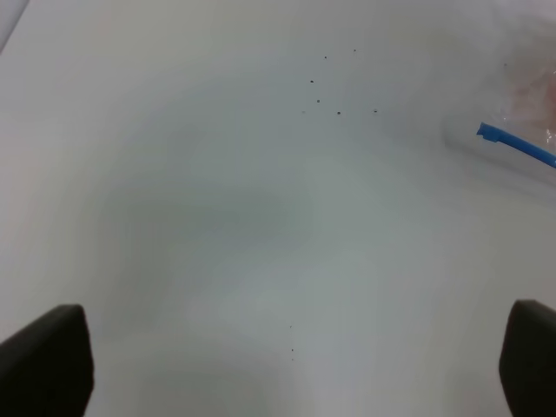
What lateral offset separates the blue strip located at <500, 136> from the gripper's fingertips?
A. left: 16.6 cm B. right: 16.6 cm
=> B
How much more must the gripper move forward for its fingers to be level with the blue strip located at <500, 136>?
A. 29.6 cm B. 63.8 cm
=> A
